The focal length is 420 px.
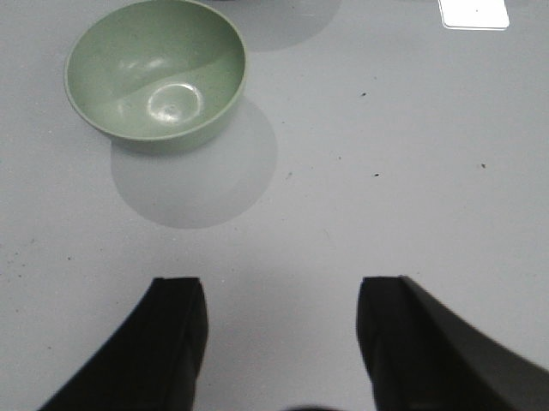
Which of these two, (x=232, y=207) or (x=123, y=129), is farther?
(x=123, y=129)

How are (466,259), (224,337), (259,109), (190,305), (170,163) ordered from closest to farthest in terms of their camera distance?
(190,305) → (224,337) → (466,259) → (170,163) → (259,109)

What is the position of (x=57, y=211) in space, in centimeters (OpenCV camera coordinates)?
(-16.5, 1.3, 32.8)

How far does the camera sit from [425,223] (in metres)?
0.328

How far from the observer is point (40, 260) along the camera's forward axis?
31.2cm

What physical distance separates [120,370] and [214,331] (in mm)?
223

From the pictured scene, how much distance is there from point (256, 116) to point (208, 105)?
45 mm

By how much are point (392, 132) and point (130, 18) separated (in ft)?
0.786

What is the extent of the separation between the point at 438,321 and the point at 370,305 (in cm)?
1.7

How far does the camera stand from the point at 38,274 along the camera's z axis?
30.8 cm

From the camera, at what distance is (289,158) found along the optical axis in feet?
1.149

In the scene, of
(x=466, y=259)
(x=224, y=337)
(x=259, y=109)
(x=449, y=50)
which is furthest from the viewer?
(x=449, y=50)

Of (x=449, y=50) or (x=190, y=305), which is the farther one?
(x=449, y=50)

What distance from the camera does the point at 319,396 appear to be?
10.91 inches

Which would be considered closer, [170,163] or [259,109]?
[170,163]

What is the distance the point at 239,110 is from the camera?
14.59 inches

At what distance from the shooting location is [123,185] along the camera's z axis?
13.33 inches

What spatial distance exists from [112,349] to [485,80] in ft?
1.312

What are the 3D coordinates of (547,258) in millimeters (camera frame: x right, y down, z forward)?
(205, 47, 317)

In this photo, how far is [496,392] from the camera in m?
0.068

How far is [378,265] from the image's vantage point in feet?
1.027

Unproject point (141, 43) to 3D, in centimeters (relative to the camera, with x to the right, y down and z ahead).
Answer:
(-11.6, -13.5, 37.6)

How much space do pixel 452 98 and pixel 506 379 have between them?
1.149ft
